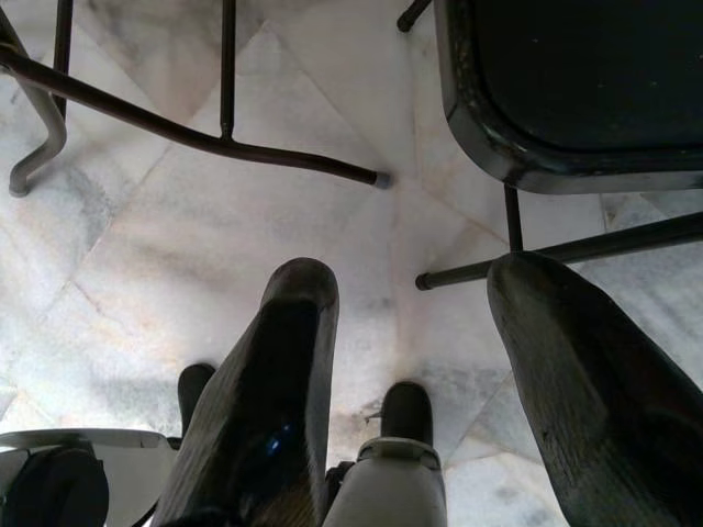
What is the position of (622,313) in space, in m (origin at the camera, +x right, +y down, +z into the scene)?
(0.045, 0.009, 0.073)

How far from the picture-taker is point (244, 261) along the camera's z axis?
673 mm

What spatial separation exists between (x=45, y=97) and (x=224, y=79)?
199 mm

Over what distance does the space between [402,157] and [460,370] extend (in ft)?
1.06

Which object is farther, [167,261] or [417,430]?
[167,261]

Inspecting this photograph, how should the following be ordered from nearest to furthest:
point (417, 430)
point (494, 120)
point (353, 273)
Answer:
point (494, 120) < point (417, 430) < point (353, 273)

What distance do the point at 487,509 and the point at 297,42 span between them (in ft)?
2.46

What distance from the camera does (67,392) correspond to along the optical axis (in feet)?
2.25

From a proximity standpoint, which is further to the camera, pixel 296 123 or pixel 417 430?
pixel 296 123

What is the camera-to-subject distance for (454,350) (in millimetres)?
626

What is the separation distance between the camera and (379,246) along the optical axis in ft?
2.16

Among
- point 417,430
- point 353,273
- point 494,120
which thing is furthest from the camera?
point 353,273

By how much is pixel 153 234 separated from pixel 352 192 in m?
0.32

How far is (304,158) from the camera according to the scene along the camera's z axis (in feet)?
1.93

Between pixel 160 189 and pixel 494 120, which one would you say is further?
pixel 160 189

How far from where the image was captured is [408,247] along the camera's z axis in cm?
65.3

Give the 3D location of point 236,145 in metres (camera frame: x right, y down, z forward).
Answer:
(-0.143, -0.144, 0.557)

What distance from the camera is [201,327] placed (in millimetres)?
667

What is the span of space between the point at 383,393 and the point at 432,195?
0.29 meters

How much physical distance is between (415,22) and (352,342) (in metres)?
0.51

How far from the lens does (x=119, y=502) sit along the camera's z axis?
355 millimetres

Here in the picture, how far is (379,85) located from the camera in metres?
0.69

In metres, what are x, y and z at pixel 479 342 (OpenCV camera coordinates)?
(0.180, 0.115, 0.624)
